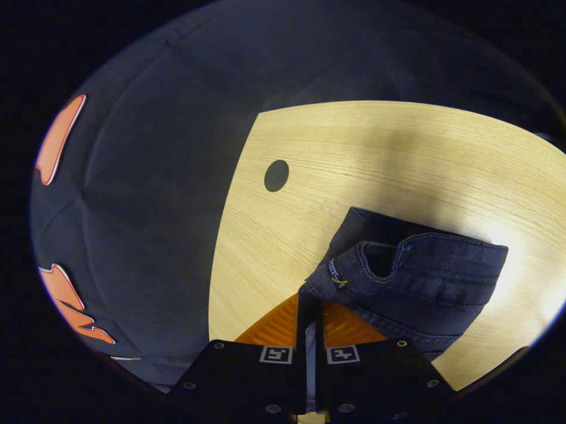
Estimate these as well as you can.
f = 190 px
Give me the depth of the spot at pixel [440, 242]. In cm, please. 9.9
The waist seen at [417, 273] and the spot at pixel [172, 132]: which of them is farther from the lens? spot at pixel [172, 132]
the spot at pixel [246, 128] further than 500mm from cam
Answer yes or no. No
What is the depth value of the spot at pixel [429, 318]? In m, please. 0.087
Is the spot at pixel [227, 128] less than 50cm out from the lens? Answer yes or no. Yes
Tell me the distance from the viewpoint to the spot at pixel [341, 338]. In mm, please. 70
